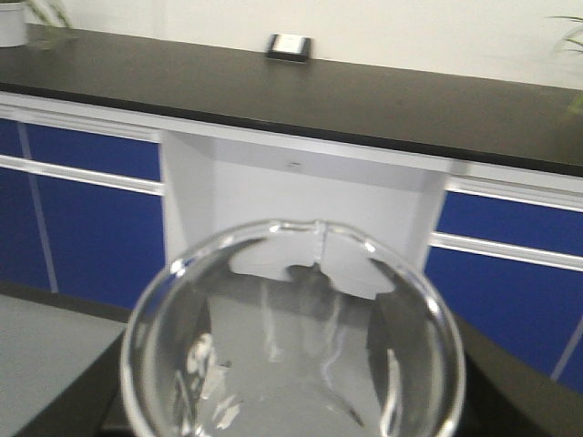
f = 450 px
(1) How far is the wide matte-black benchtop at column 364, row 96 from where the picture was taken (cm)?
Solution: ~122.6 cm
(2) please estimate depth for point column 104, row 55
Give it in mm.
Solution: ~1427 mm
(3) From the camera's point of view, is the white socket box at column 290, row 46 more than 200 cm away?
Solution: No
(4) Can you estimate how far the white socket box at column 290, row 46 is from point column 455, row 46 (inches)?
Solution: ~21.7 in
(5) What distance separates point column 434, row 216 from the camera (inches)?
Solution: ~41.2 in
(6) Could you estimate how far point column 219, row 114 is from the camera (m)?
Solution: ~1.010 m
